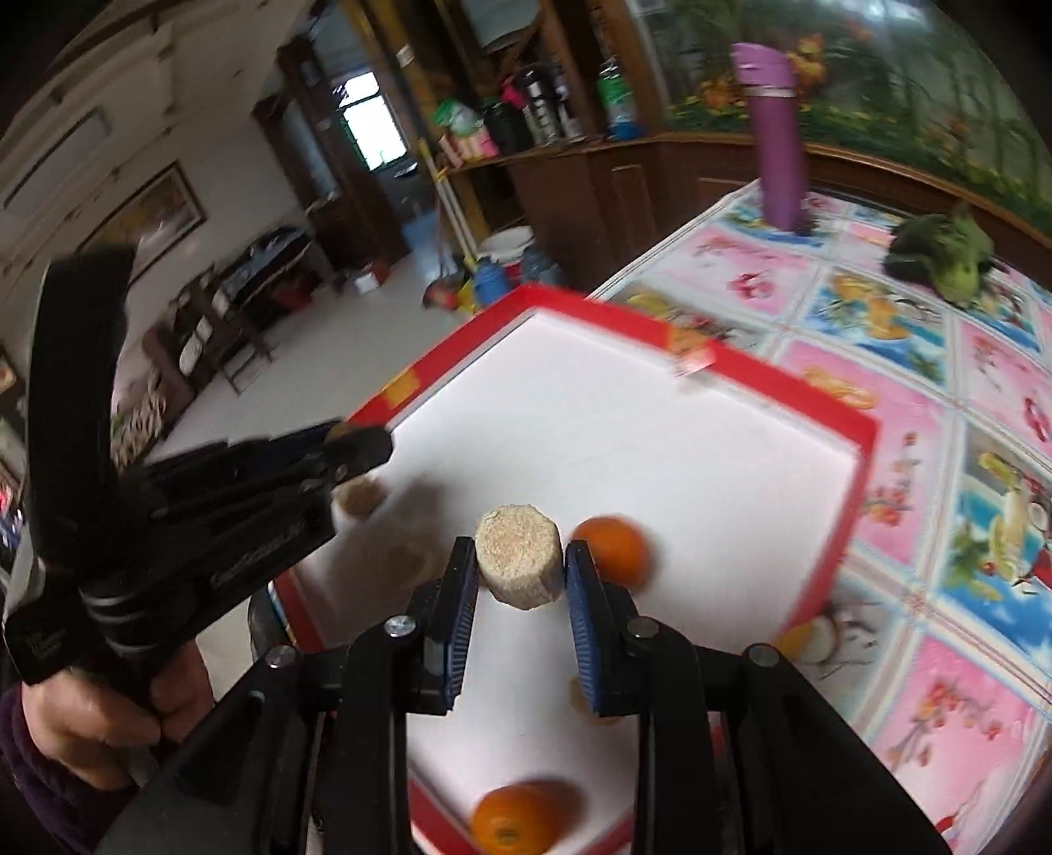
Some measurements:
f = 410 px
If the image were flipped only top to bottom, which side of the purple bottle at <783, 209> would the pale slice at <517, 541> be on, right or left?
Left.

If a cloth is pulled across the picture starting from the left edge, which gets covered first: the pale slice at <517, 541> or the purple bottle at <783, 209>?
The pale slice.

If someone denied that the pale slice at <517, 541> is farther from the camera than the purple bottle at <783, 209>, would they be right or wrong?
Right.

